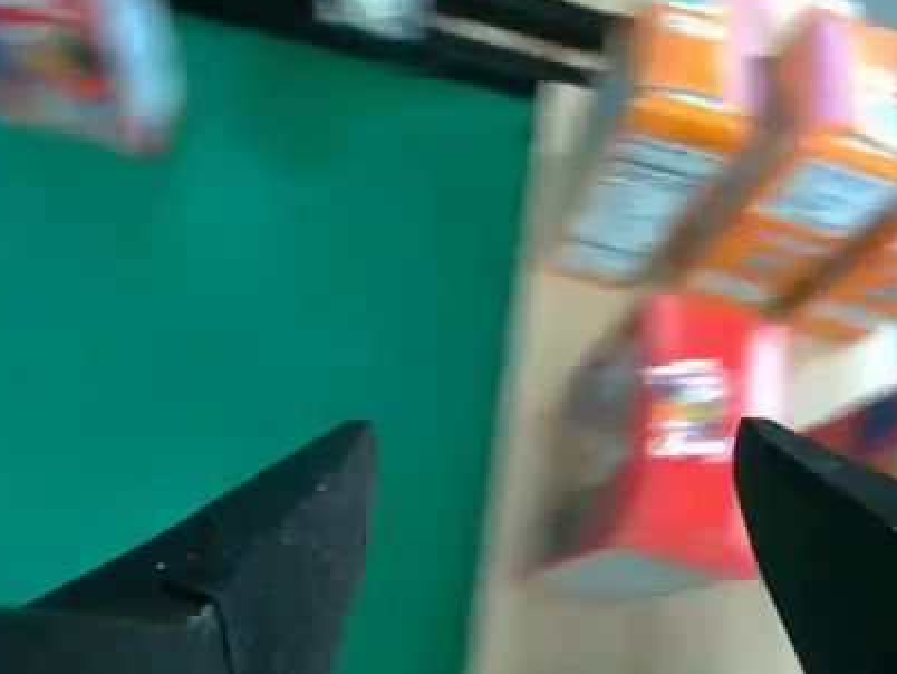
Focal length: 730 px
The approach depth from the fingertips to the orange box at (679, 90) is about 154 mm.
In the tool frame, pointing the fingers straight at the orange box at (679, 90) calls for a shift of 46 mm to the right and 47 mm up.
